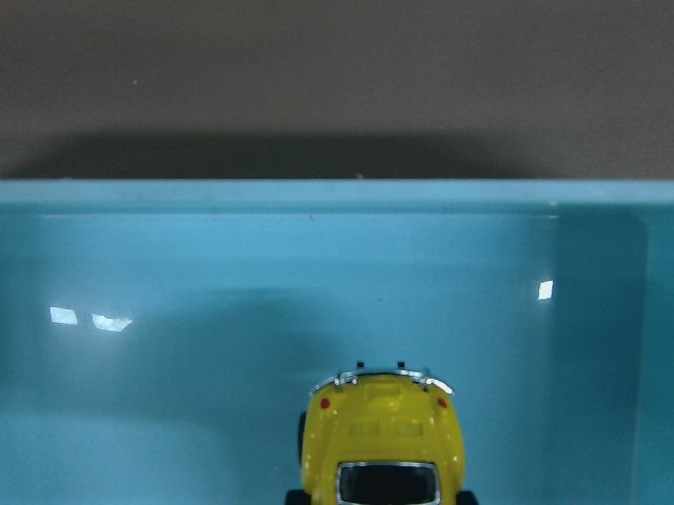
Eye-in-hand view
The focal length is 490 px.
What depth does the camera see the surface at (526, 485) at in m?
Approx. 0.206 meters
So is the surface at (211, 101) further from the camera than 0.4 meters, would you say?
No
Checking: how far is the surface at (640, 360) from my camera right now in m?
Approx. 0.200 meters
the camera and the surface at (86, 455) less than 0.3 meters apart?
Yes
